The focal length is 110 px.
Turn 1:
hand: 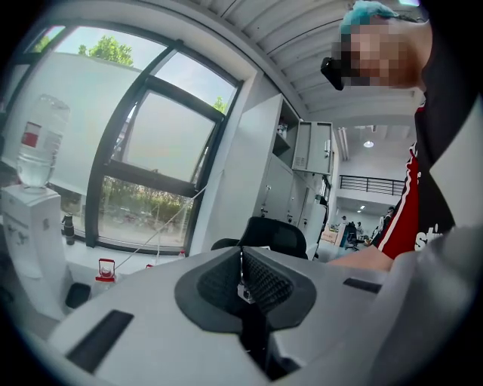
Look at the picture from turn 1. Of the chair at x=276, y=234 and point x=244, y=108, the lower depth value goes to the chair at x=276, y=234.
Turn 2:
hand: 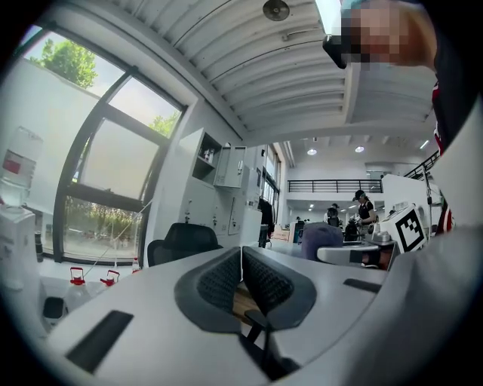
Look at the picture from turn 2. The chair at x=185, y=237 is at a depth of 69.1 cm.
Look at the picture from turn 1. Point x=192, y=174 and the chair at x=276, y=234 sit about 102.2 cm from each other.
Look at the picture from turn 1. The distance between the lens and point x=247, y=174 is 65.7 cm.
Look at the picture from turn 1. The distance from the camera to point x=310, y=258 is 127.4 cm.
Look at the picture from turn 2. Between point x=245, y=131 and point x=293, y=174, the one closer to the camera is point x=245, y=131.
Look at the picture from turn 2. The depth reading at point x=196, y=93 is 127.6 cm.
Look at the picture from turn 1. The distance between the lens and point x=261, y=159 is 59.9 cm.
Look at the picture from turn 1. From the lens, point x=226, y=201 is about 75.2 cm away.
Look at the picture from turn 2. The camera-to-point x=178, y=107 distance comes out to 138.0 cm.
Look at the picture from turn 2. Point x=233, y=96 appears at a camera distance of 159.4 cm.
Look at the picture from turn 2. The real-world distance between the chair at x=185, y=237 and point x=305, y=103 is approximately 236.2 cm.
